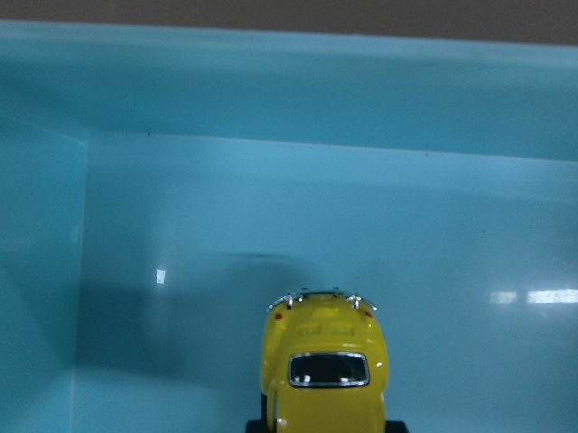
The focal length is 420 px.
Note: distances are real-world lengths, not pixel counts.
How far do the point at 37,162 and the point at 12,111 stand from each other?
0.025 m

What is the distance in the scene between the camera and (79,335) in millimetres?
210

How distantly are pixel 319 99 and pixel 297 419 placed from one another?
0.099 metres

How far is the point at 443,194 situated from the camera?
19.5 centimetres

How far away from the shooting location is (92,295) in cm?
20.9

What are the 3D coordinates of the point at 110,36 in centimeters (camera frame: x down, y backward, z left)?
(-4.5, -10.5, 4.5)

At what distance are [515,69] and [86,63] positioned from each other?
0.117 metres

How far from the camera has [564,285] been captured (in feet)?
0.631

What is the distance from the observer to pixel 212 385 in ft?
0.675

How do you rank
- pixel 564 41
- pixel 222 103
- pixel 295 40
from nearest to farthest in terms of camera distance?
pixel 295 40
pixel 222 103
pixel 564 41

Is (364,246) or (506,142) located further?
(364,246)

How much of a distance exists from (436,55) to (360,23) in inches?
4.40

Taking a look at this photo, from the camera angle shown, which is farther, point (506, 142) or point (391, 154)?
point (391, 154)

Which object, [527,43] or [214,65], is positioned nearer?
[214,65]

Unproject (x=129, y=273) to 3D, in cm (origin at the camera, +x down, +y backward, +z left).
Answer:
(2.9, -20.8, 8.0)

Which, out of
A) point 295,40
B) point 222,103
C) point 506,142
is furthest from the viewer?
point 506,142

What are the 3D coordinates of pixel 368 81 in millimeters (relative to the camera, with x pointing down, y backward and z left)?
(-38, -119, -23)

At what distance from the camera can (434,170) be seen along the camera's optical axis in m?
0.195

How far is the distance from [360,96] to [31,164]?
0.137m

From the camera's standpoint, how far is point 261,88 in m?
0.132

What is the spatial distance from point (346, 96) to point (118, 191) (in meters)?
0.130

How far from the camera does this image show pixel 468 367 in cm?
19.7

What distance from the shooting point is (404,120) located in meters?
0.153
